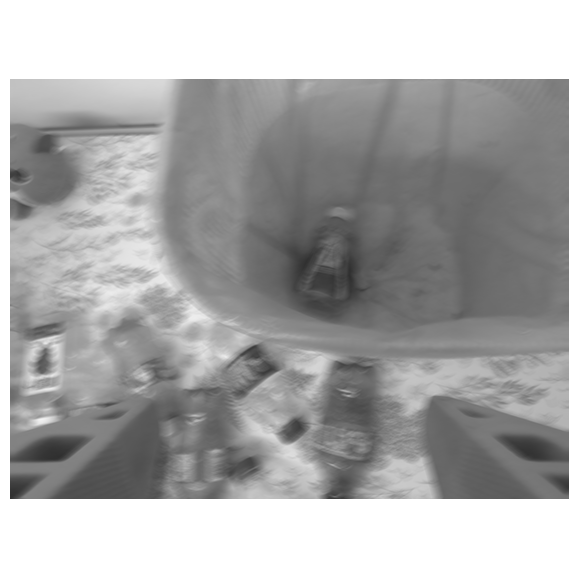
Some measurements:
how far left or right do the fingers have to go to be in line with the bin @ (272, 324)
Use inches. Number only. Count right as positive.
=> -0.3
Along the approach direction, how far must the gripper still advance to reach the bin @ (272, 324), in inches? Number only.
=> 2.2
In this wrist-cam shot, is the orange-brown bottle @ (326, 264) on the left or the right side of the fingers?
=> right
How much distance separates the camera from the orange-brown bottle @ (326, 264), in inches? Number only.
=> 15.5
